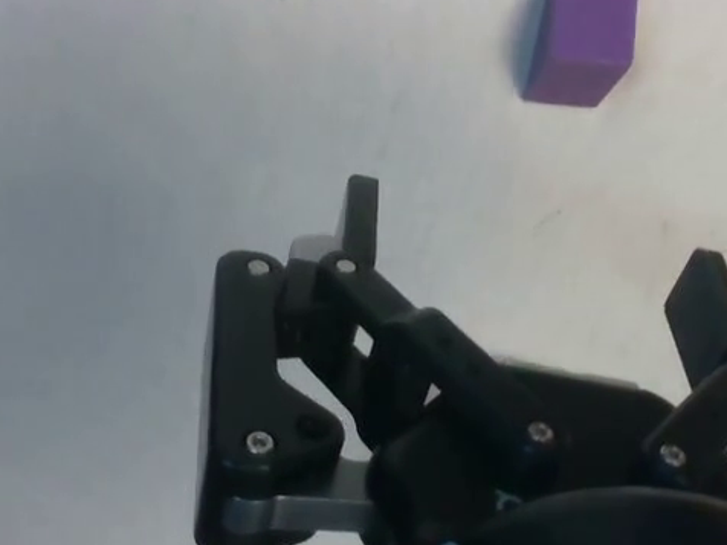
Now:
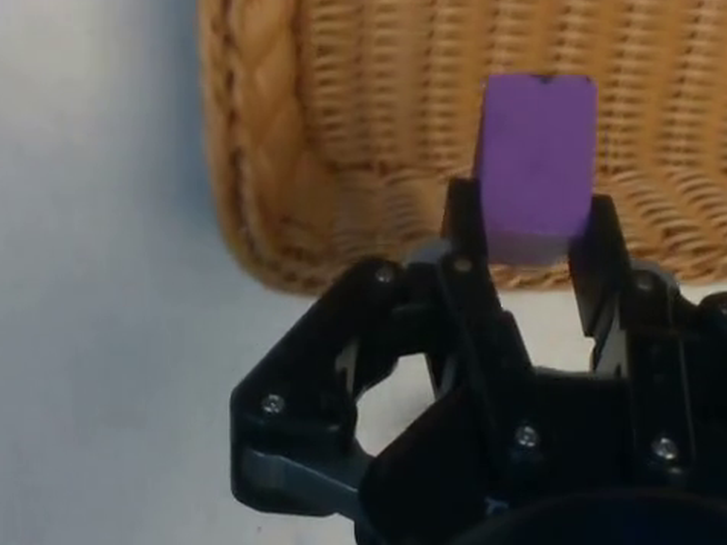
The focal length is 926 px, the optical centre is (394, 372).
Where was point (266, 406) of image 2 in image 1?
moved
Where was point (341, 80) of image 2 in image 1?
out of view
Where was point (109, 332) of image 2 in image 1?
out of view
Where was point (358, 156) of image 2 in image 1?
out of view
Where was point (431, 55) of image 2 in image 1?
out of view
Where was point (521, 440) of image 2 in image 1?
moved
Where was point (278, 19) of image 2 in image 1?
out of view
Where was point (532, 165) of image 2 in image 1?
out of view
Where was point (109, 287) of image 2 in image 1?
out of view
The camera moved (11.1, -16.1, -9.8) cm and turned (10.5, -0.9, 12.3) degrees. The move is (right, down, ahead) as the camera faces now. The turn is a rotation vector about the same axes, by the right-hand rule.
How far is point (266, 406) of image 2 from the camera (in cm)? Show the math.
In image 1: it moved, so can't triangulate
Depth ~ 15.1 cm
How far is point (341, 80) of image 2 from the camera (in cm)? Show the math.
In image 1: out of view, so can't triangulate
Depth ~ 34.2 cm
